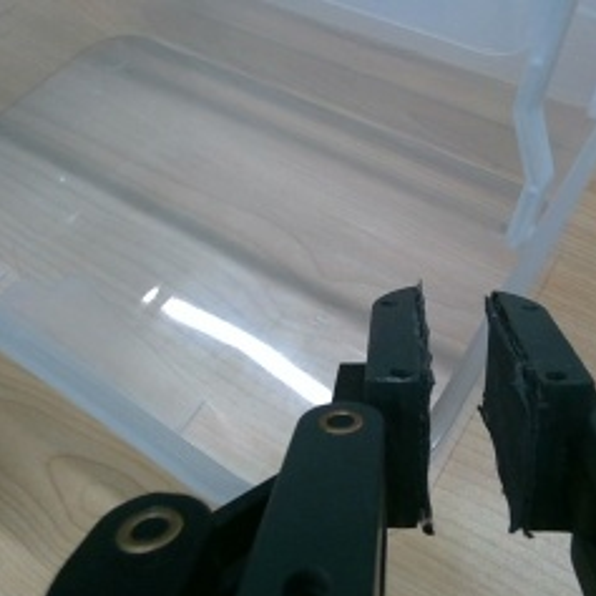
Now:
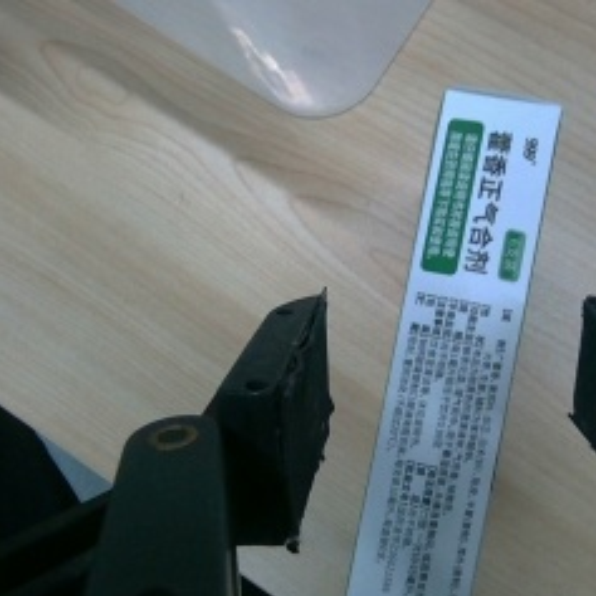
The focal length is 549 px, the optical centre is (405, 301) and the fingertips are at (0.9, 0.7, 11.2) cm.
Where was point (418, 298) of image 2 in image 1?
out of view
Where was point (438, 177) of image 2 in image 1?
out of view
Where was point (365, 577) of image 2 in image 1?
out of view
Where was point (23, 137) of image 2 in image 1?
[0, 579]
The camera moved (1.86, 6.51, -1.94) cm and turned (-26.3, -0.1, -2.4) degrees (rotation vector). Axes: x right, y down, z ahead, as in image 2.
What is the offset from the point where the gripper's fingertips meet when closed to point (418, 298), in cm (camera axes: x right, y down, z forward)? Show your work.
In image 1: out of view, so can't triangulate
Depth ≈ 12.5 cm
Right of the camera = (x − centre x) × depth / focal length = (418 − 405) × 12.5 / 549 = 0.3 cm
Down from the camera = (y − centre y) × depth / focal length = (298 − 301) × 12.5 / 549 = -0.1 cm
Offset = (right, down, depth) − fingertips = (0.3, -0.1, 12.5) − (0.9, 0.7, 11.2) = (-0.6, -0.8, 1.3) cm
Would closing now pinch that exact spot? maybe
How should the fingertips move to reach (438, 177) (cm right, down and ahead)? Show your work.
In image 1: out of view, so can't triangulate
Depth ≈ 12.7 cm
Right of the camera = (x − centre x) × depth / focal length = (438 − 405) × 12.7 / 549 = 0.8 cm
Down from the camera = (y − centre y) × depth / focal length = (177 − 301) × 12.7 / 549 = -2.9 cm
Offset = (right, down, depth) − fingertips = (0.8, -2.9, 12.7) − (0.9, 0.7, 11.2) = (-0.1, -3.6, 1.5) cm
Would closing now pinch that exact spot? no
